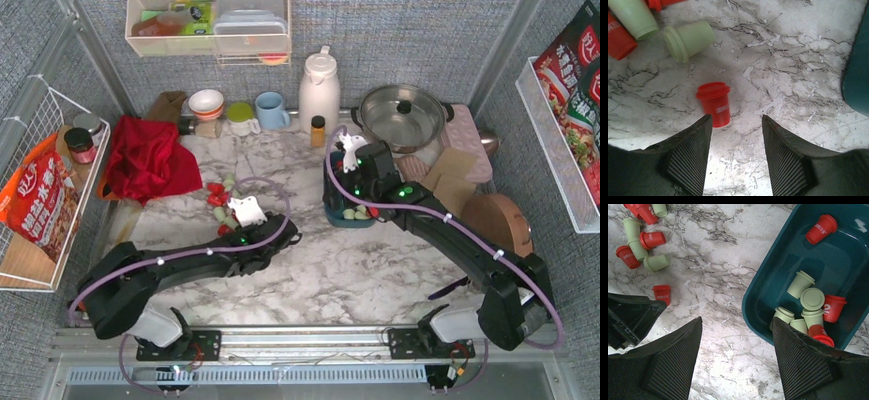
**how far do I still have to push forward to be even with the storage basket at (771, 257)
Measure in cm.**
14.0cm

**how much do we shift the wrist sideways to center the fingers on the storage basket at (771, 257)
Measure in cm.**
right: 5.7cm

